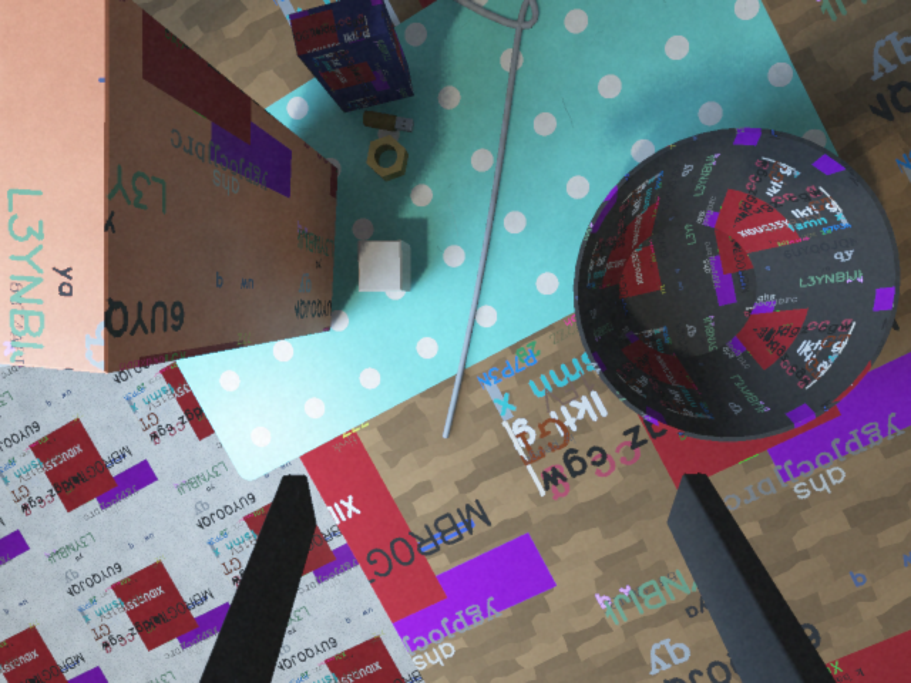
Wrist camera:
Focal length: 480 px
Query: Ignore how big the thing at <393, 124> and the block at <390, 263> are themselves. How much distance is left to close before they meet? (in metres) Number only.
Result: 0.079
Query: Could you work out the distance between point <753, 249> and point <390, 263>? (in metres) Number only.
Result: 0.246
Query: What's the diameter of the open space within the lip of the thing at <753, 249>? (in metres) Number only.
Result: 0.171
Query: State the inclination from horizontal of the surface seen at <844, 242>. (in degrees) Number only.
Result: 59
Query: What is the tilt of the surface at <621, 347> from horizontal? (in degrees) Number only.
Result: 58
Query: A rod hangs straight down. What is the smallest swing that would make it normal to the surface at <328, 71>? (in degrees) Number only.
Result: 90
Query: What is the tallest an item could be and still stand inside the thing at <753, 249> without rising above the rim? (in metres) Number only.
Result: 0.065
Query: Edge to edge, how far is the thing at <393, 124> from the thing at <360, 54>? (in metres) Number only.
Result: 0.005
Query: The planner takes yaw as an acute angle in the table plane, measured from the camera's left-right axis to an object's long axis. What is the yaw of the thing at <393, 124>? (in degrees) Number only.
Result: 11
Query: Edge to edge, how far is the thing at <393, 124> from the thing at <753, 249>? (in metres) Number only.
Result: 0.150
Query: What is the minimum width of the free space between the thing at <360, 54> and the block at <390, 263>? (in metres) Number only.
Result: 0.098
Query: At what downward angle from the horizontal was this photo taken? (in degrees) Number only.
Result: 83
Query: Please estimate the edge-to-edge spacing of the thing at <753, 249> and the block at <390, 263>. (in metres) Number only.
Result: 0.115
